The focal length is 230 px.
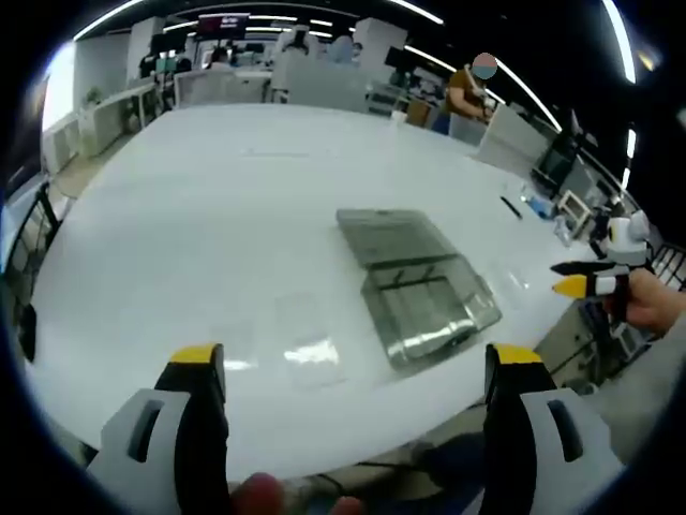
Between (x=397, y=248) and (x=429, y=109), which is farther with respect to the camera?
(x=429, y=109)

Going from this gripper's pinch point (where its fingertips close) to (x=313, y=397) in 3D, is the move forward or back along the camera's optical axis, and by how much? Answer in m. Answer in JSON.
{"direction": "forward", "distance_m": 0.058}

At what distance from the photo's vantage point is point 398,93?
250.3cm

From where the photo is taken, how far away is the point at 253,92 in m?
1.856

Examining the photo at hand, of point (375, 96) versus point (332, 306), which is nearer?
point (332, 306)

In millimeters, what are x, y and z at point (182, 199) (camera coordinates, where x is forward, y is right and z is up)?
(316, -303, 90)

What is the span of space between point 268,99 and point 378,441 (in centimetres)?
273.0

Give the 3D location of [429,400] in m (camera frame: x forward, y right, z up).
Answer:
(0.200, 0.084, -0.165)

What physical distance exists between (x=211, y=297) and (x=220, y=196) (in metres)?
0.202

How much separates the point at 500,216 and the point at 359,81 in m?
1.107

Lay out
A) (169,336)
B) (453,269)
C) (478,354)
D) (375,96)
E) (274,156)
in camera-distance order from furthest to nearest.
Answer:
(375,96), (274,156), (453,269), (478,354), (169,336)

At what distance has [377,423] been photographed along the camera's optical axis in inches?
6.90

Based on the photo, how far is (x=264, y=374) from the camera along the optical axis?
0.185 meters

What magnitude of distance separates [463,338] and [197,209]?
423 mm

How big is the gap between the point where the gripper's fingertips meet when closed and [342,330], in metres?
0.123

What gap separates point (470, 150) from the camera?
46.61 inches

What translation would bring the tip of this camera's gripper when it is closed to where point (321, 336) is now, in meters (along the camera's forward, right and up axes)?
(0.106, -0.031, -0.042)

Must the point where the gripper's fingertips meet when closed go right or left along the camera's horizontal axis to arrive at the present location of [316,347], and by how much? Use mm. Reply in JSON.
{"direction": "left", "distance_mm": 35}

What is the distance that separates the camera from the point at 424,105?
338.9cm

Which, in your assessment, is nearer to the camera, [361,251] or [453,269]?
[361,251]

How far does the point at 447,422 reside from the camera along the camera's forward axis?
183 millimetres

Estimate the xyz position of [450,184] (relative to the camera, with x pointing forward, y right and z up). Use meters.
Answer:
(0.629, 0.297, 0.200)

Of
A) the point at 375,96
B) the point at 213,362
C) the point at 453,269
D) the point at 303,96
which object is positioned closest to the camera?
the point at 213,362

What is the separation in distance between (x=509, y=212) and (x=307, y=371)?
771 mm

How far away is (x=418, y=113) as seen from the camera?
11.494ft

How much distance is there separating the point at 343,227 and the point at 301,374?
202 millimetres

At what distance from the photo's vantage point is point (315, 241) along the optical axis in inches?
12.80
